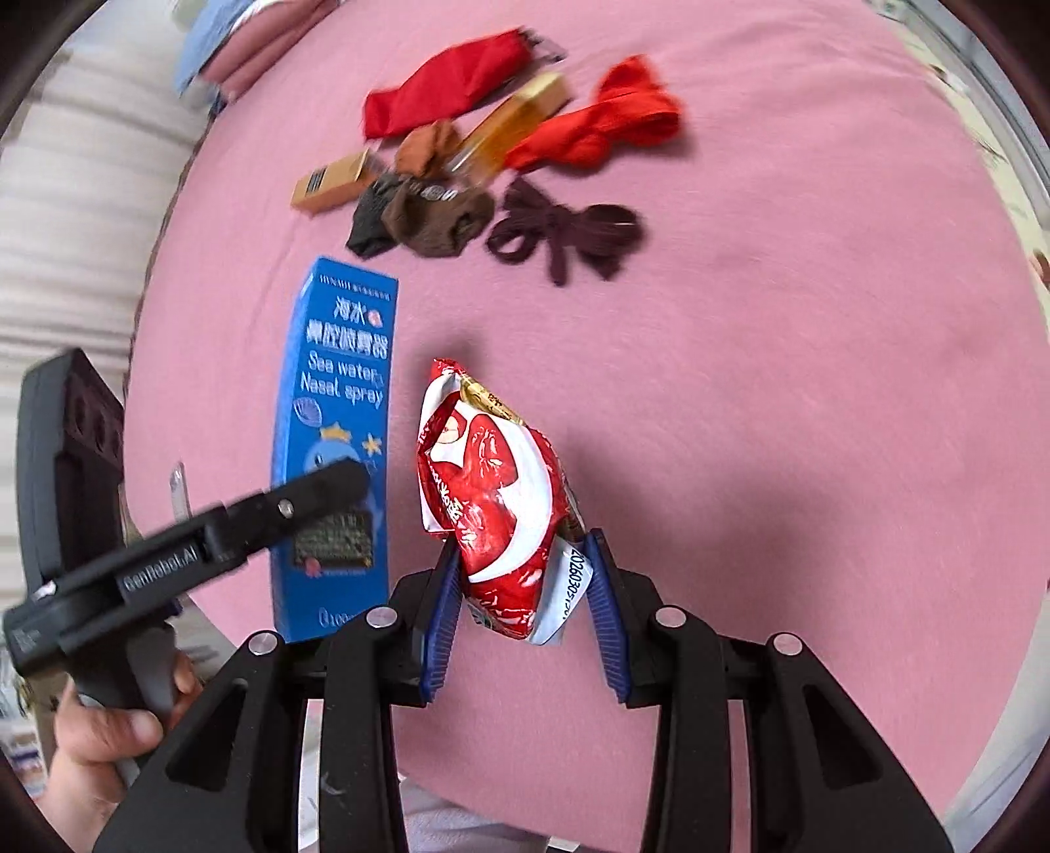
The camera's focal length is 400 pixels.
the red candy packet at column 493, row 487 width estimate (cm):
4.2
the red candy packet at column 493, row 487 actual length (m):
0.081
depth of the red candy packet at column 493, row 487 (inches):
4.2
